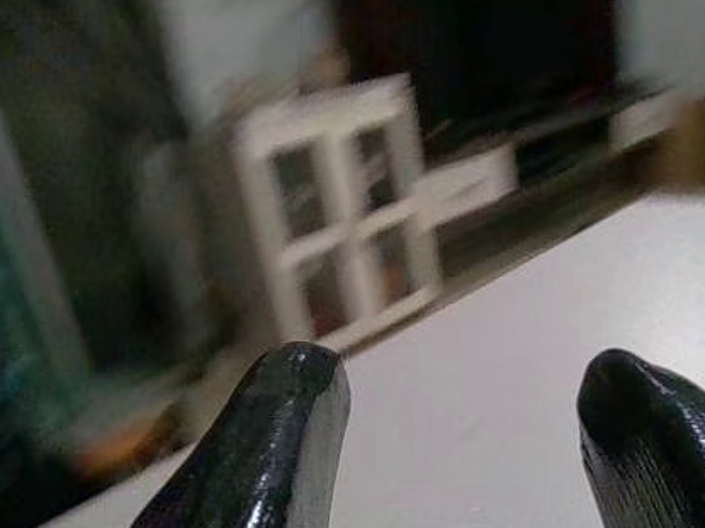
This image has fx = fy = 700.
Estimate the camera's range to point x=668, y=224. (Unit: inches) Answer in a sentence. In this image, the depth of point x=668, y=224 is roughly 35.2 in.
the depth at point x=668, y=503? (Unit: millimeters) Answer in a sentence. In camera coordinates, point x=668, y=503 has a depth of 68 mm.
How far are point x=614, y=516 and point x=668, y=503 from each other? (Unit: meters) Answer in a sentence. In the real scene, point x=614, y=516 and point x=668, y=503 are separated by 0.024 m, point to point.
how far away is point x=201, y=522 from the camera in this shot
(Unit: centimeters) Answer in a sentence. The depth of point x=201, y=522 is 6.2 cm.
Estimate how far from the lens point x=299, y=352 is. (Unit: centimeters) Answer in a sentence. The distance between the lens and point x=299, y=352 is 9.1 cm.
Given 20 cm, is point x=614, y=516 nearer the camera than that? yes
